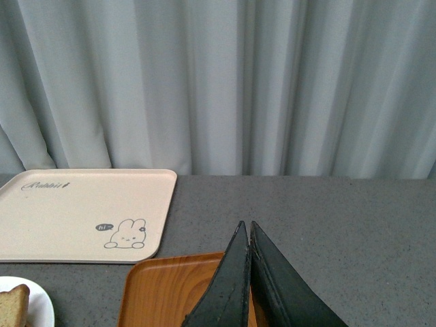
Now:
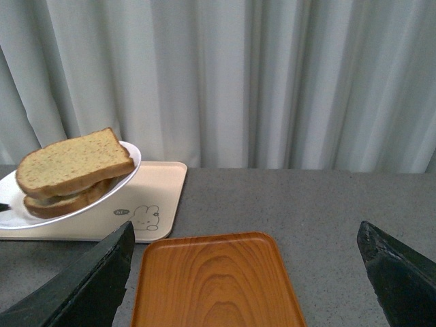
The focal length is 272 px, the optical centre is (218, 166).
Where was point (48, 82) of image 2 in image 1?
[23, 84]
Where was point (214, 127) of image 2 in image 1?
[206, 131]
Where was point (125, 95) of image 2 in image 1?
[108, 99]
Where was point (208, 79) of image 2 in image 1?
[198, 81]
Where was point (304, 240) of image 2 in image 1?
[304, 257]
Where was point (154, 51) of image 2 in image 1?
[138, 50]
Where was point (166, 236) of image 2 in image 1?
[153, 255]
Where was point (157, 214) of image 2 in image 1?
[143, 229]
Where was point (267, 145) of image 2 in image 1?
[262, 150]
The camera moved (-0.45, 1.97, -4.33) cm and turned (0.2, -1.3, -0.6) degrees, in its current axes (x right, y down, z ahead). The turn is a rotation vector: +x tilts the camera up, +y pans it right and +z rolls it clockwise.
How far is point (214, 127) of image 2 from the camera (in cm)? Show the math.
In image 1: (206, 131)
Lens distortion: small
With the camera's turn undone = (206, 131) rotated by (-0.2, 1.3, 0.6) degrees = (213, 132)
Disparity in y = 132 - 127 = 5 px, too small to triangulate
Depth by eye ≈ 65.1 cm
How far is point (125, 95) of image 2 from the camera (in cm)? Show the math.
In image 1: (108, 99)
Lens distortion: small
With the camera's turn undone = (108, 99) rotated by (-0.2, 1.3, 0.6) degrees = (116, 99)
Disparity in x = 116 - 125 = -9 px, too small to triangulate
Depth by eye ≈ 60.5 cm
